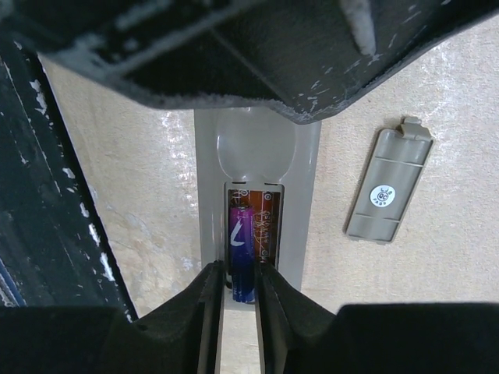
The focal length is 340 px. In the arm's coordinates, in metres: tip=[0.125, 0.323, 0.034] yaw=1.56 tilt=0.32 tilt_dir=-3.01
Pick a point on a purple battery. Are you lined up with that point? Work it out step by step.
Purple battery: at (241, 214)
Going straight down, the gripper lands at: (239, 251)
Gap right in the picture ≈ 0.001 m
Gap up in the picture ≈ 0.019 m
Picture right, in the arm's axes = (cos(yaw), sin(yaw)) = (cos(1.56), sin(1.56)) = (0.011, 1.000)
Picture up, in the arm's axes = (-sin(yaw), cos(yaw)) = (-1.000, 0.011)
Move = gap right * picture right + gap up * picture up = 0.001 * (0.011, 1.000) + 0.019 * (-1.000, 0.011) = (-0.019, 0.001) m
Goal = tip + move = (0.125, 0.323) + (-0.019, 0.001) = (0.106, 0.324) m
Length of the move = sqrt((-0.019)^2 + 0.001^2) = 0.019 m
Lined up (within 0.02 m)? 0.019 < 0.02, so yes
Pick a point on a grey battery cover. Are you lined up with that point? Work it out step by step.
Grey battery cover: at (401, 149)
Going straight down, the gripper lands at: (239, 251)
Gap right in the picture ≈ 0.069 m
Gap up in the picture ≈ 0.040 m
Picture right, in the arm's axes = (cos(yaw), sin(yaw)) = (cos(1.56), sin(1.56)) = (0.011, 1.000)
Picture up, in the arm's axes = (-sin(yaw), cos(yaw)) = (-1.000, 0.011)
Move = gap right * picture right + gap up * picture up = 0.069 * (0.011, 1.000) + 0.040 * (-1.000, 0.011) = (-0.039, 0.069) m
Goal = tip + move = (0.125, 0.323) + (-0.039, 0.069) = (0.086, 0.392) m
Length of the move = sqrt((-0.039)^2 + 0.069^2) = 0.079 m
Lined up (within 0.02 m)? 0.079 >= 0.02, so no
